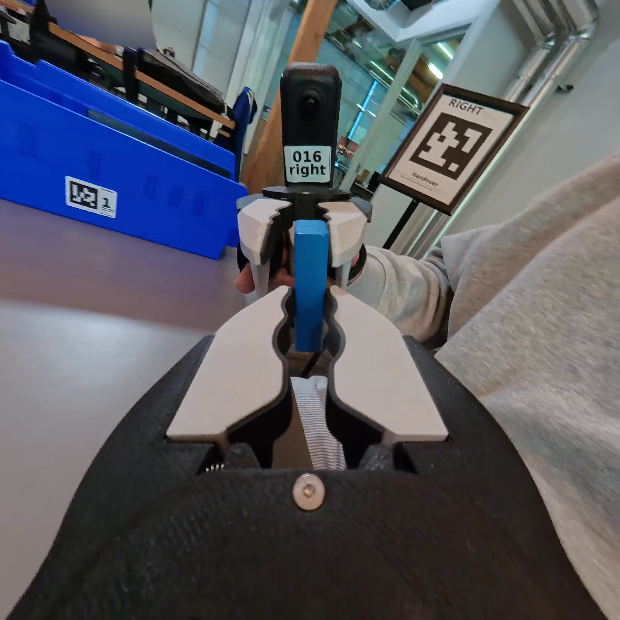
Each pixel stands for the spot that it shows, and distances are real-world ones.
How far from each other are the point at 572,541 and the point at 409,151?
0.874 meters

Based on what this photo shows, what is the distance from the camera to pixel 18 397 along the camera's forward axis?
0.143 meters

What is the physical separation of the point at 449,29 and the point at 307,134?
3.822 metres

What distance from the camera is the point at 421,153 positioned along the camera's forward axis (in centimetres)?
76.5

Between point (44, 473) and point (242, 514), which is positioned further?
point (44, 473)

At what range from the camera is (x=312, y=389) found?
1.136 feet

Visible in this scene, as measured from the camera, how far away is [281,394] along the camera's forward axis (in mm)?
73

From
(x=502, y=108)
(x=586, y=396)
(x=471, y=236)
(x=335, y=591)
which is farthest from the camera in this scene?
(x=502, y=108)

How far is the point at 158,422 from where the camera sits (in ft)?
0.220

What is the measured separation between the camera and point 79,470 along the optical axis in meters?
0.131

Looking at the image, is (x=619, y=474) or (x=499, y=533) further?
(x=619, y=474)

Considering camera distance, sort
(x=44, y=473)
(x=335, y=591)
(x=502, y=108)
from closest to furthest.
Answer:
(x=335, y=591)
(x=44, y=473)
(x=502, y=108)

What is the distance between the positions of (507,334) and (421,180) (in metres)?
0.670

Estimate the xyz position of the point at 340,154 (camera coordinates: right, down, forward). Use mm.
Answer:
(578, -2848, 4877)

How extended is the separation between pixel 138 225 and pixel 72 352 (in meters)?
0.180

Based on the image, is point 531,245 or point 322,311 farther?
point 531,245

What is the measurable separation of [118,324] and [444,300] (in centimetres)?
36.2

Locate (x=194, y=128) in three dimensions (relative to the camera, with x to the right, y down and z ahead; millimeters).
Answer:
(-706, -1124, 1663)

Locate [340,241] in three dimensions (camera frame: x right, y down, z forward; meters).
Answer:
(0.015, -0.033, 0.128)

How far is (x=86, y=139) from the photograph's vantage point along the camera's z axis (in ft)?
0.791

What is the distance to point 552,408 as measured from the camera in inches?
7.85

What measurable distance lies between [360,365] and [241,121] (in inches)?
83.55

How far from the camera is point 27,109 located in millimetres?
220
